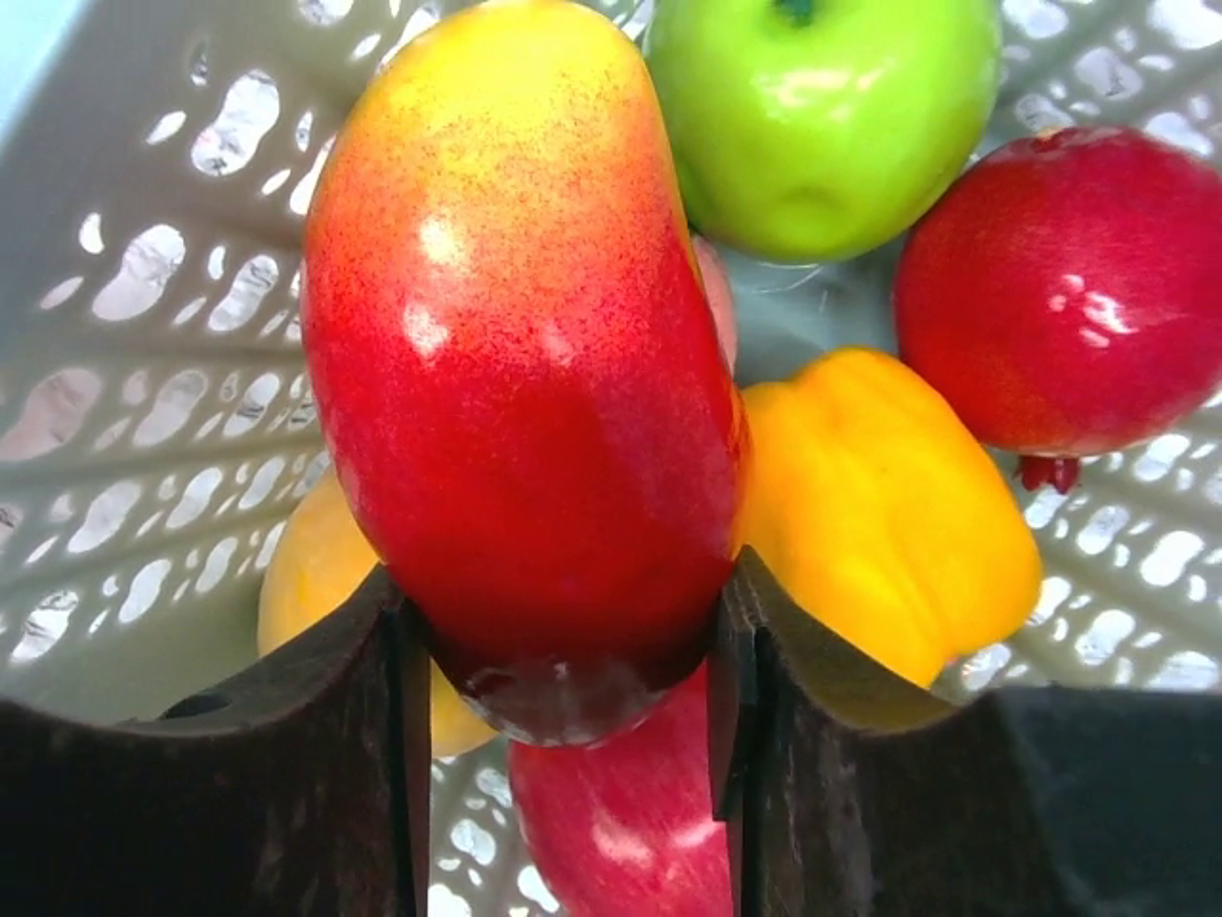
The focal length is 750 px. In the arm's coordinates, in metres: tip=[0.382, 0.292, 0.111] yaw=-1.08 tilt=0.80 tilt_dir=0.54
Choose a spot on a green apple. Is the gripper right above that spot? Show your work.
Green apple: at (821, 115)
Spot straight below the gripper: (580, 554)
Gap right in the image: about 0.047 m
Gap up in the image: about 0.084 m
Image right, in the arm's axes = (cos(yaw), sin(yaw)) = (cos(-1.08), sin(-1.08)) = (0.471, -0.882)
Image up, in the arm's axes = (-sin(yaw), cos(yaw)) = (0.882, 0.471)
Move = gap right * image right + gap up * image up = 0.047 * (0.471, -0.882) + 0.084 * (0.882, 0.471) = (0.096, -0.002) m
Target = tip + move = (0.382, 0.292) + (0.096, -0.002) = (0.478, 0.290) m
Length of the move = sqrt(0.096^2 + (-0.002)^2) = 0.096 m
Lined up (within 0.02 m)? 0.096 >= 0.02, so no
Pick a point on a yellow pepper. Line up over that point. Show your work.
Yellow pepper: at (879, 507)
Spot straight below the gripper: (580, 554)
Gap right in the image: about 0.064 m
Gap up in the image: about 0.008 m
Image right, in the arm's axes = (cos(yaw), sin(yaw)) = (cos(-1.08), sin(-1.08)) = (0.471, -0.882)
Image up, in the arm's axes = (-sin(yaw), cos(yaw)) = (0.882, 0.471)
Move = gap right * image right + gap up * image up = 0.064 * (0.471, -0.882) + 0.008 * (0.882, 0.471) = (0.037, -0.053) m
Target = tip + move = (0.382, 0.292) + (0.037, -0.053) = (0.419, 0.239) m
Length of the move = sqrt(0.037^2 + (-0.053)^2) = 0.065 m
Already lined up (within 0.02 m)? 0.065 >= 0.02, so no
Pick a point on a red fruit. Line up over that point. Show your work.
Red fruit: at (1070, 289)
Spot straight below the gripper: (580, 554)
Gap right in the image: about 0.100 m
Gap up in the image: about 0.053 m
Image right, in the arm's axes = (cos(yaw), sin(yaw)) = (cos(-1.08), sin(-1.08)) = (0.471, -0.882)
Image up, in the arm's axes = (-sin(yaw), cos(yaw)) = (0.882, 0.471)
Move = gap right * image right + gap up * image up = 0.100 * (0.471, -0.882) + 0.053 * (0.882, 0.471) = (0.094, -0.063) m
Target = tip + move = (0.382, 0.292) + (0.094, -0.063) = (0.476, 0.229) m
Length of the move = sqrt(0.094^2 + (-0.063)^2) = 0.113 m
Already lined up (within 0.02 m)? 0.113 >= 0.02, so no
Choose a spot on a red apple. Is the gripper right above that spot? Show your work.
Red apple: at (621, 805)
Spot straight below the gripper: (580, 554)
Gap right in the image: about 0.008 m
Gap up in the image: about -0.050 m
Image right, in the arm's axes = (cos(yaw), sin(yaw)) = (cos(-1.08), sin(-1.08)) = (0.471, -0.882)
Image up, in the arm's axes = (-sin(yaw), cos(yaw)) = (0.882, 0.471)
Move = gap right * image right + gap up * image up = 0.008 * (0.471, -0.882) + (-0.050) * (0.882, 0.471) = (-0.040, -0.031) m
Target = tip + move = (0.382, 0.292) + (-0.040, -0.031) = (0.342, 0.261) m
Length of the move = sqrt((-0.040)^2 + (-0.031)^2) = 0.051 m
Lined up (within 0.02 m)? 0.051 >= 0.02, so no
